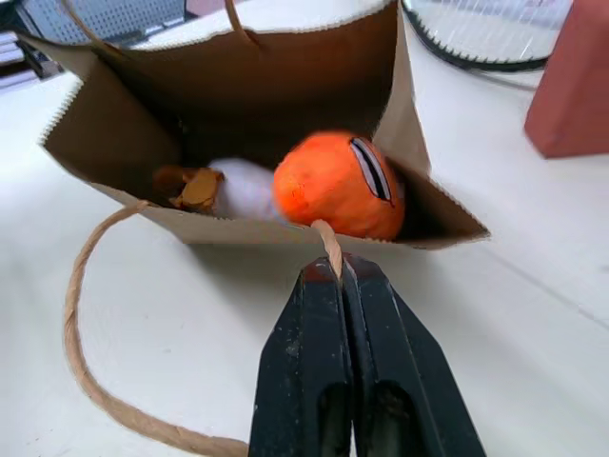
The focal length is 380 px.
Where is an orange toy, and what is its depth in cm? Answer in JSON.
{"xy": [335, 178], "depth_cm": 19.0}
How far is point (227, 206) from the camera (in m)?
0.251
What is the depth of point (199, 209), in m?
0.253
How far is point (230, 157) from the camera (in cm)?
30.1
